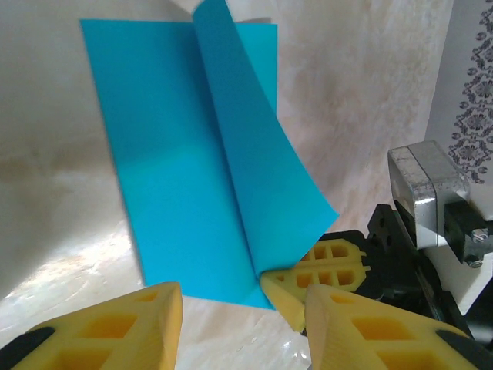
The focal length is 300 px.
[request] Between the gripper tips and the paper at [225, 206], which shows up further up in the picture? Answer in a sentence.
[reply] The paper at [225, 206] is further up in the picture.
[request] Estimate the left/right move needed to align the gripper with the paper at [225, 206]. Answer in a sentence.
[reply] Centering the tool tip on the paper at [225, 206] calls for a sideways translation of 1.0 centimeters to the left.
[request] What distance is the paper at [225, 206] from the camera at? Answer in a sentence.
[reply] Measured from the camera, the paper at [225, 206] is 15.8 centimeters away.
